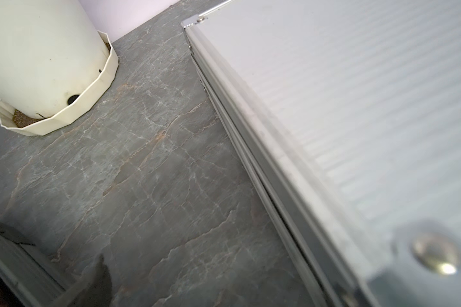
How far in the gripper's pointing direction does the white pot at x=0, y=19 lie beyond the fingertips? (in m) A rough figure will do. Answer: Around 0.15 m.
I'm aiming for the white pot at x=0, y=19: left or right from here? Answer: Left.
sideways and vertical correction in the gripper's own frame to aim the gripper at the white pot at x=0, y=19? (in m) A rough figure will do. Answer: Left 0.18 m, up 0.10 m.
